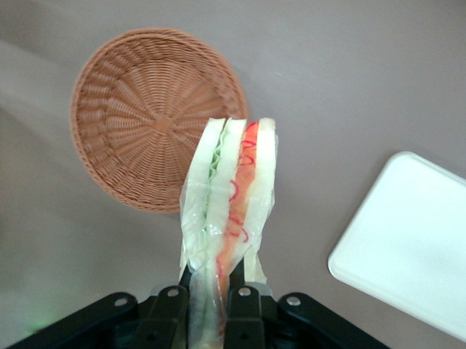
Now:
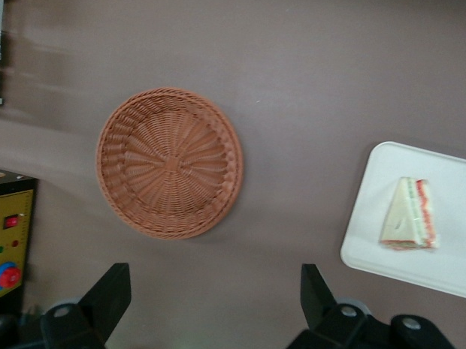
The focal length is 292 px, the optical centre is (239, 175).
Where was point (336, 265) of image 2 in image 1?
[321, 273]
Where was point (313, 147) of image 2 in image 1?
[328, 141]
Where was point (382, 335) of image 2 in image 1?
on the gripper
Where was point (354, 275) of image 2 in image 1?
[336, 286]
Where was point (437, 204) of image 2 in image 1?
[441, 231]
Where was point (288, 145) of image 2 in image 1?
[301, 133]
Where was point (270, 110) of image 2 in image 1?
[291, 88]
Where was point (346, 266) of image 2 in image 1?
[330, 275]
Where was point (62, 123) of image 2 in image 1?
[36, 44]
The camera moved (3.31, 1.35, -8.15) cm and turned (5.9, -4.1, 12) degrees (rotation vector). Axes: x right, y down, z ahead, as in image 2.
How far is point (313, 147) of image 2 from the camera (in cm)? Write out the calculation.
Match in image 1: (328, 141)
Lens distortion: small
Without the rotation = (328, 141) rotated by (-5.9, 4.1, -12) degrees = (344, 150)
Parallax in x = 344 − 313 = 31 px
Pixels from centre = 344 − 239 = 105 px
Depth = (focal length × move right − pixels from centre × move ahead) ÷ parallax = (292 × 3.31 − 105 × (-8.15)) ÷ 31 = (966.52 − (-855.75)) ÷ 31 = 1822.27 ÷ 31 = 58.8 cm
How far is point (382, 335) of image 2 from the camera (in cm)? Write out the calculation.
Match in image 1: it moves with the camera, so can't triangulate
Estimated depth ≈ 9.8 cm
